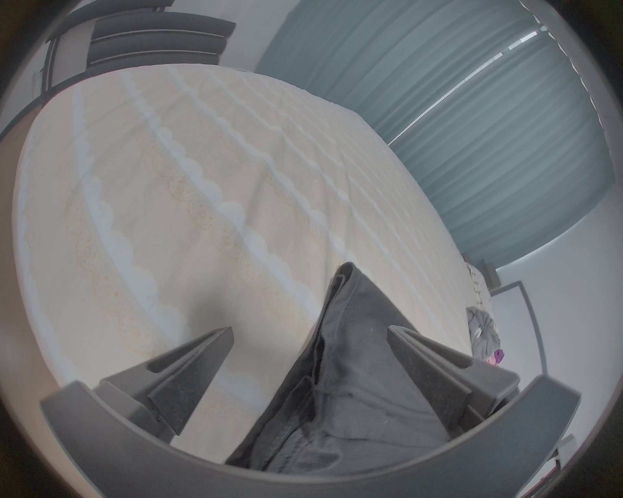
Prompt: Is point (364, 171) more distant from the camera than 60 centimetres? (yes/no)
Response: no

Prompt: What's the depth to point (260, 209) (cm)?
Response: 13.8

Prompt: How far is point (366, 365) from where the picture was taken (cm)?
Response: 12.0

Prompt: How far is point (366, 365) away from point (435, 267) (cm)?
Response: 40.5

